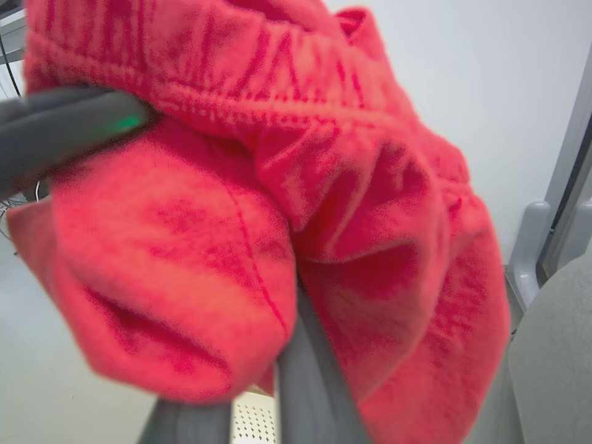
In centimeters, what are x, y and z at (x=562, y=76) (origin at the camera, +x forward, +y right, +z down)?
(48.9, 41.0, -22.4)

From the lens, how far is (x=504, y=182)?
0.600 meters

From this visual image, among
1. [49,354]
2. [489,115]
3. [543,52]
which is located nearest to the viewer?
[543,52]

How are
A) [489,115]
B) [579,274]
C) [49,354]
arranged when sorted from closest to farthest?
[579,274] < [489,115] < [49,354]

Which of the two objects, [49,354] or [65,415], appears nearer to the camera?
[65,415]

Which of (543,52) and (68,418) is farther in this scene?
(68,418)

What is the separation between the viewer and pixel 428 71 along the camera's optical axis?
1.713ft

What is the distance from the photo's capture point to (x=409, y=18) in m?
0.486

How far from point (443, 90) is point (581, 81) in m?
0.196

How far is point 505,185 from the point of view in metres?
0.604

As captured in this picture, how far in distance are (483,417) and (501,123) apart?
499mm

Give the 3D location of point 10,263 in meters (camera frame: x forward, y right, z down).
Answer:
(1.039, -1.132, 0.165)

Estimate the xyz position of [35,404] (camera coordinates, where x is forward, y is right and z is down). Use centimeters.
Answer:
(57.8, -57.2, 40.7)

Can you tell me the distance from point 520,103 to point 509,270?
359 mm

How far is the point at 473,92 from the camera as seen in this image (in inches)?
20.76

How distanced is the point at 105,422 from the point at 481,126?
2.956 ft

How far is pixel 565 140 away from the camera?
54.0 cm

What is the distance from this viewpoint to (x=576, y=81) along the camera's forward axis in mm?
488

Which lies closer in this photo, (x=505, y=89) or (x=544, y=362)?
(x=544, y=362)

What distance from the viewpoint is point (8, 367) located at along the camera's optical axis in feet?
2.161

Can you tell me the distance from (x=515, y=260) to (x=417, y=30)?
0.509 metres

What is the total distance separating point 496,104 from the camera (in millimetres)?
530

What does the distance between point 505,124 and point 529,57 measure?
10.5cm
